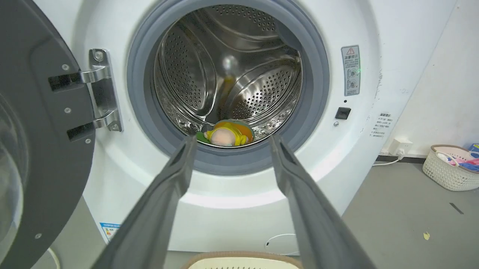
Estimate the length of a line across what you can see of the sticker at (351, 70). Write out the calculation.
Actual span ~ 8.1 cm
Edge pixels: (350, 45), (353, 94)
Span in pixels = sqrt((353 - 350)**2 + (94 - 45)**2) = 49 px
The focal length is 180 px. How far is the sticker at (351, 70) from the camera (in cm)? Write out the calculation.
Depth = focal length * actual span / span in pixels = 180 * 8.1 / 49 = 29.8 cm
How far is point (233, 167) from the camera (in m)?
0.387
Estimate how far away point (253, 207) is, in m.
0.419
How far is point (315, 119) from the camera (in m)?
0.333
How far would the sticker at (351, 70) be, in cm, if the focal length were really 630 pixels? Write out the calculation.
Depth = focal length * actual span / span in pixels = 630 * 8.1 / 49 = 104.1 cm
